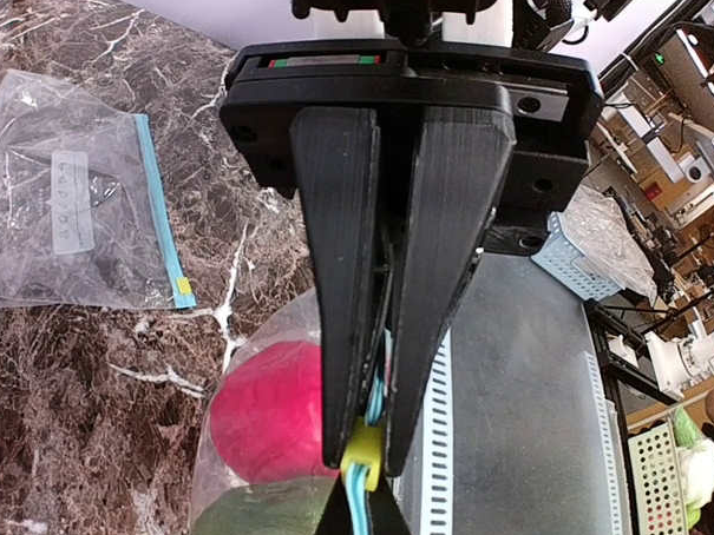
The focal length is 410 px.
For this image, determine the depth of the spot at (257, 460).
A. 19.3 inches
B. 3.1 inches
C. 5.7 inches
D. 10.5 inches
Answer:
C
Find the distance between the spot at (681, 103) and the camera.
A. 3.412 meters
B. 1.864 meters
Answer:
A
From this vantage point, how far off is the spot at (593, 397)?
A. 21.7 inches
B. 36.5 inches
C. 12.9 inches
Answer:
A
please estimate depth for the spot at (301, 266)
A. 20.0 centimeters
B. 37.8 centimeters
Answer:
B
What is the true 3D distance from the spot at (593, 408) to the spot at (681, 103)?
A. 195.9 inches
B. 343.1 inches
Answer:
A
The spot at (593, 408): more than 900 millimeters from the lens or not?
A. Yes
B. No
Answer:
B
